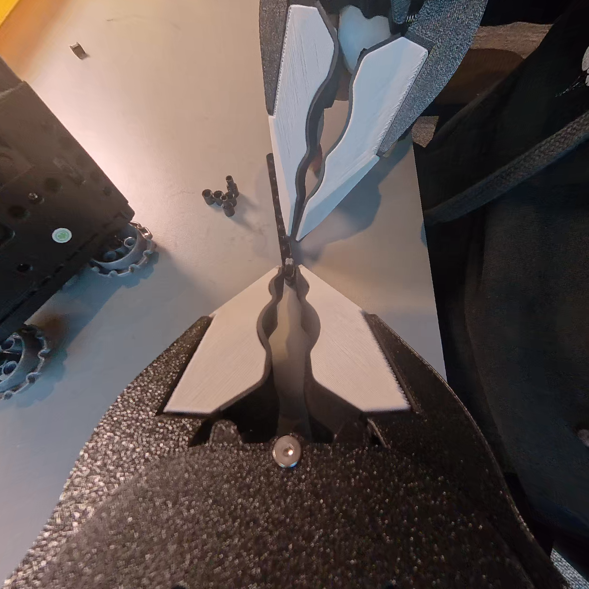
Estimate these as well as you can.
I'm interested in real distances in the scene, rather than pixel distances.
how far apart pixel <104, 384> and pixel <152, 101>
~22.7 cm
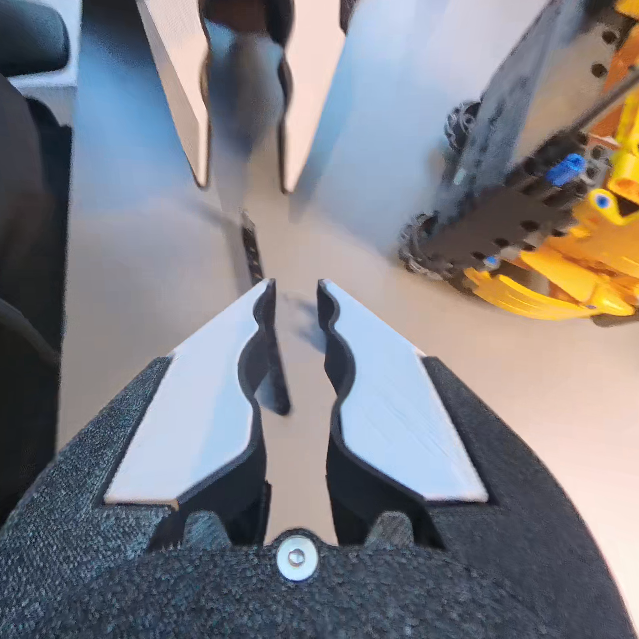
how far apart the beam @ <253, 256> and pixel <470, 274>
~11.4 cm
